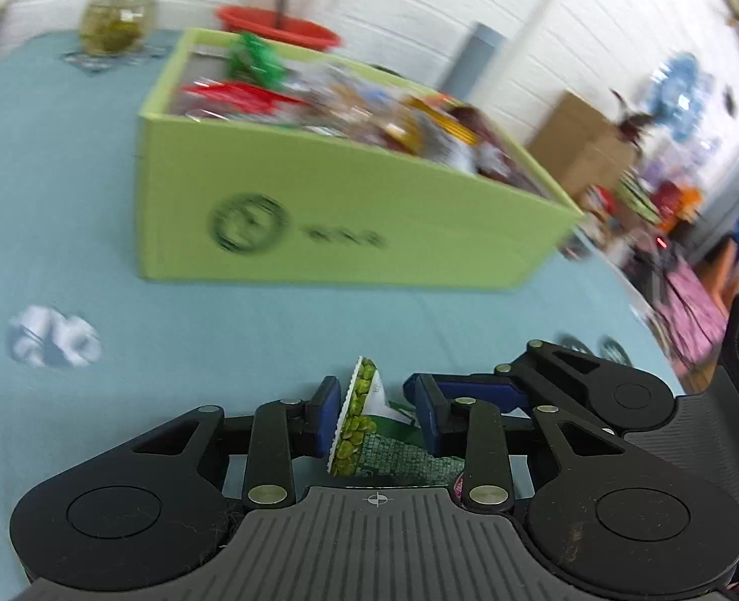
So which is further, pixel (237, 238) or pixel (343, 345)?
Pixel (343, 345)
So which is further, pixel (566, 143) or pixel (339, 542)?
Pixel (566, 143)
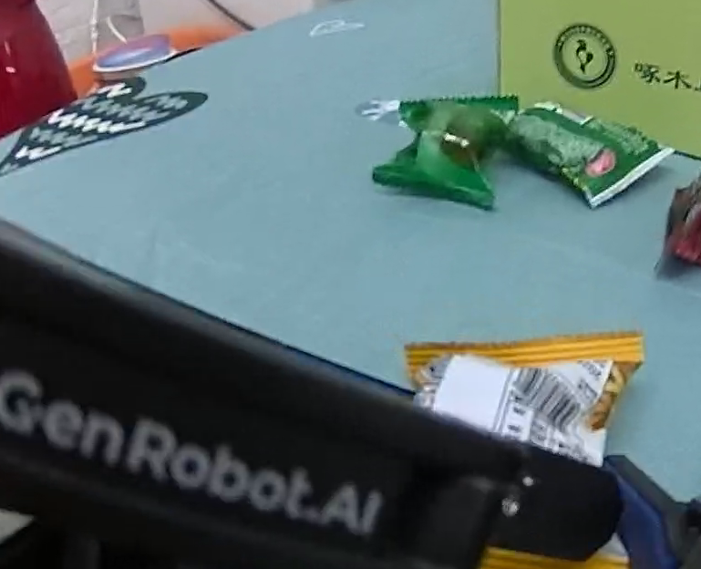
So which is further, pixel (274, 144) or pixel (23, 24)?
Pixel (23, 24)
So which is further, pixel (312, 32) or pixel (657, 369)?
Pixel (312, 32)
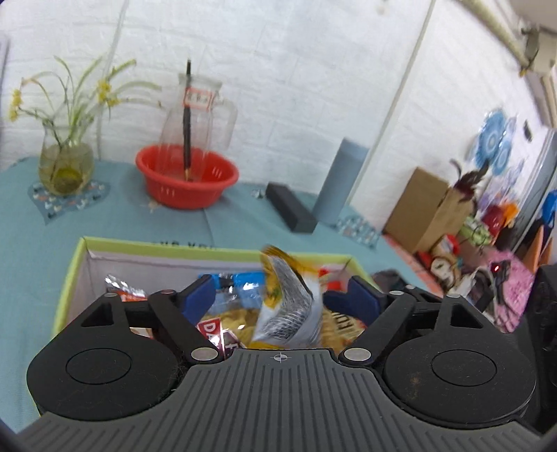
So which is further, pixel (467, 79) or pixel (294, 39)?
Pixel (467, 79)
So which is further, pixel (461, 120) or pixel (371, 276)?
Pixel (461, 120)
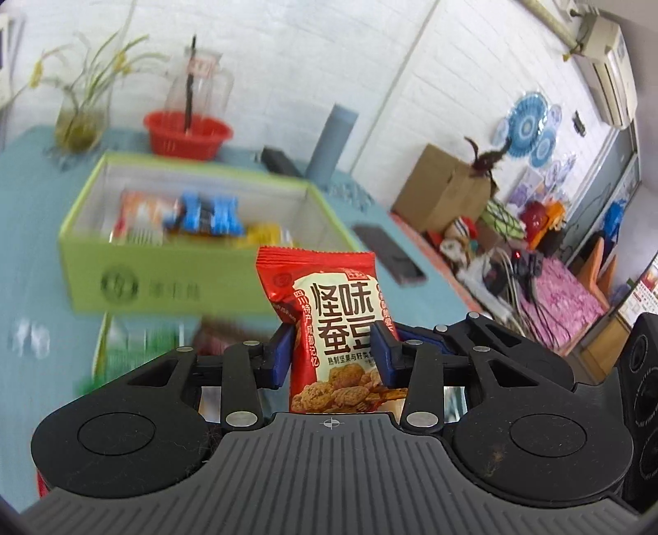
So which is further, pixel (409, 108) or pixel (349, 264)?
Pixel (409, 108)
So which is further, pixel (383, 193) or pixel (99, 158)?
Pixel (383, 193)
